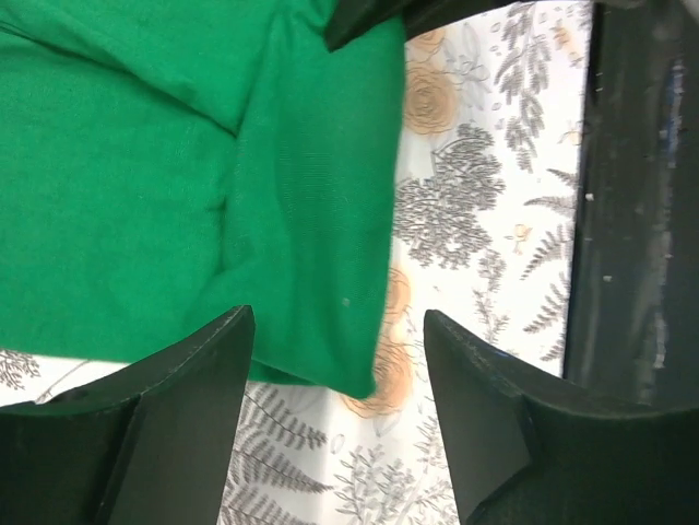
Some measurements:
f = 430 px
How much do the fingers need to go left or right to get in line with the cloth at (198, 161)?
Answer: 6.0 centimetres to the left, roughly.
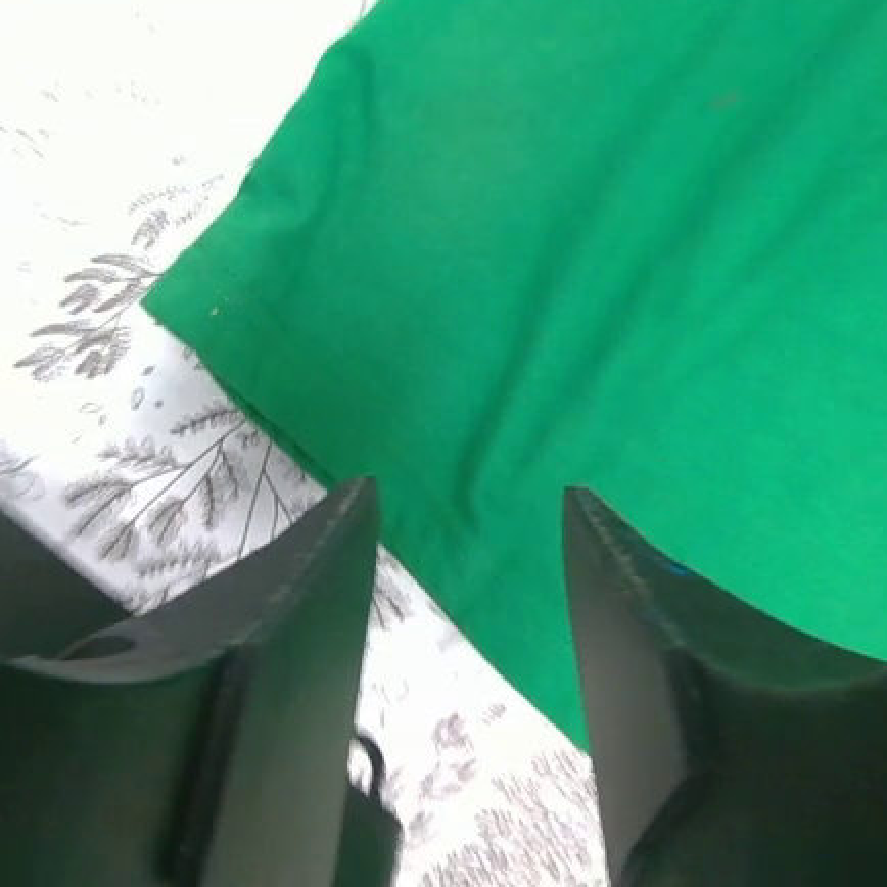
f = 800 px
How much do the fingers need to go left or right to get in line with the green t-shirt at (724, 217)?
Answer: 6.7 centimetres to the right, roughly.
